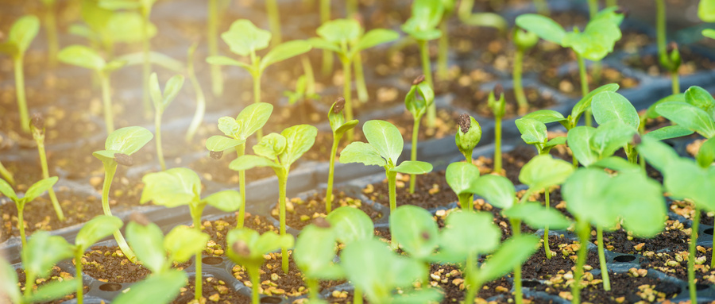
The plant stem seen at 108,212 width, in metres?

0.004 metres

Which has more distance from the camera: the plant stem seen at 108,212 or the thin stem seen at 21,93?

The thin stem

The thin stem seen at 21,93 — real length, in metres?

0.057 metres

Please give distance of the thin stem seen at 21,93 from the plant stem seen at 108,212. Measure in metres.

0.208 metres

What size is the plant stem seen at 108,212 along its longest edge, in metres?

0.059 metres

